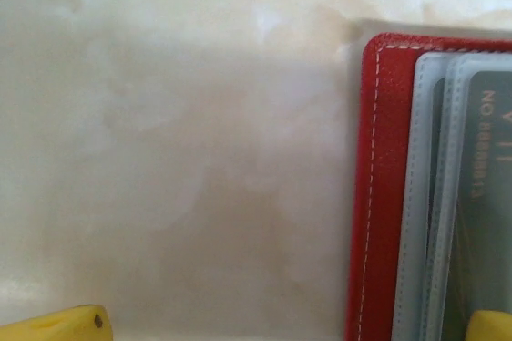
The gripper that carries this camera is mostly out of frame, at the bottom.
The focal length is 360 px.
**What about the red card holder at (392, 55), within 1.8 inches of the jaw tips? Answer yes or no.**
no

